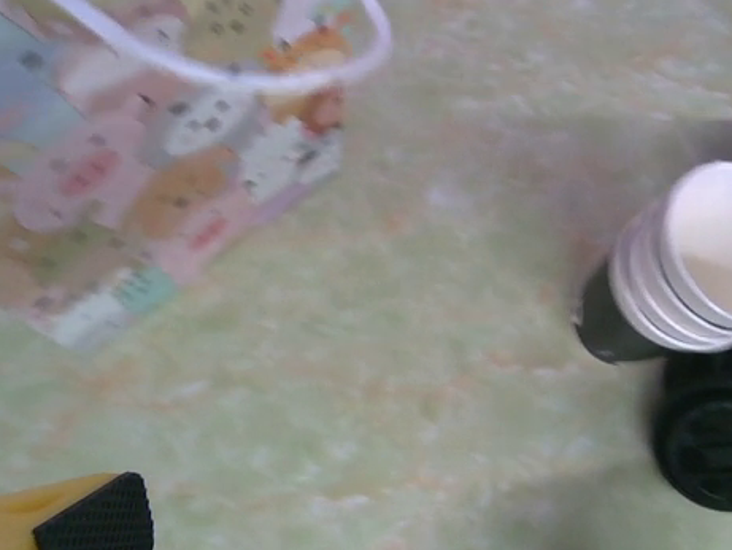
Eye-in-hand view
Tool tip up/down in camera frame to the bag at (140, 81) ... up
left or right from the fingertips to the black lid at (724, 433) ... right
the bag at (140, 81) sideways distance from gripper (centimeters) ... 12.0 left
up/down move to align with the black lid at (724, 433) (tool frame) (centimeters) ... 19.9 down
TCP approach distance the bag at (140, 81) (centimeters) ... 17.2
